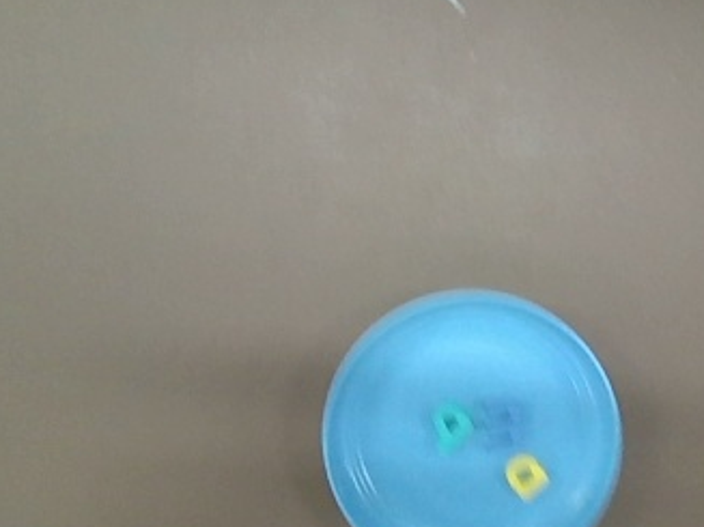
How far is pixel (29, 29) from where the picture was taken? ~58.9 cm
How far is pixel (54, 175) from where the picture was taken? ~59.2 cm
How far is pixel (427, 444) from where the picture was taken? ~56.6 cm
How far is pixel (375, 366) from where the picture was taken? ~56.5 cm
